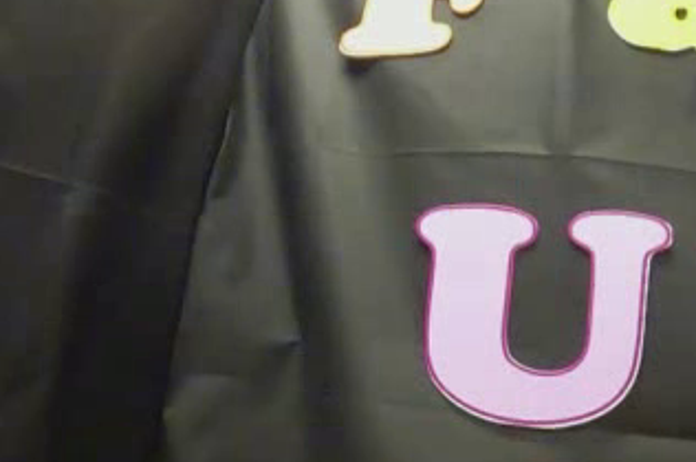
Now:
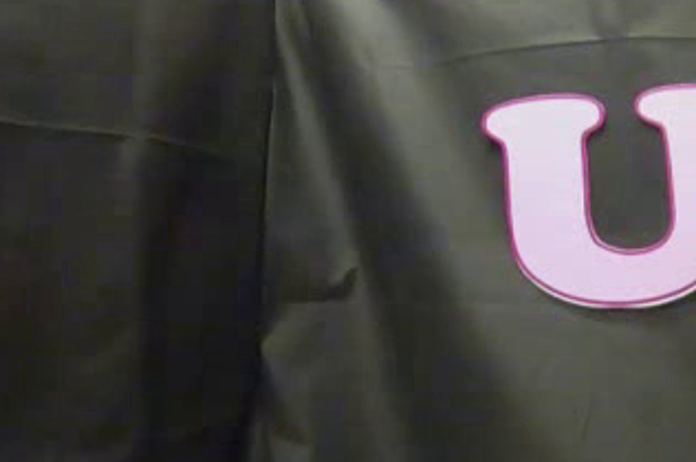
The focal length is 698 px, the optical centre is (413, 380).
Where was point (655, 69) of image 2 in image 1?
[595, 191]
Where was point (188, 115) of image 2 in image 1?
[135, 173]
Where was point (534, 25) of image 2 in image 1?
[486, 130]
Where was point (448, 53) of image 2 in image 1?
[396, 147]
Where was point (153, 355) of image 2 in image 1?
[57, 411]
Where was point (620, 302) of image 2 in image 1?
[523, 420]
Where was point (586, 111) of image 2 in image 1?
[521, 225]
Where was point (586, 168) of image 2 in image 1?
[511, 283]
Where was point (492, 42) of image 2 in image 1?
[441, 142]
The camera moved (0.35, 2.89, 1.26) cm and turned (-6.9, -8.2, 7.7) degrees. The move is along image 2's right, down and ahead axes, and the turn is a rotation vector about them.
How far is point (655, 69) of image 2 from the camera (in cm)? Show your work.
Same point in image 1: (595, 191)
Lens distortion: too large to triangulate
Estimated depth ≈ 74.9 cm
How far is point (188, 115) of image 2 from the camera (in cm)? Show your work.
Same point in image 1: (135, 173)
Lens distortion: too large to triangulate
Estimated depth ≈ 77.9 cm
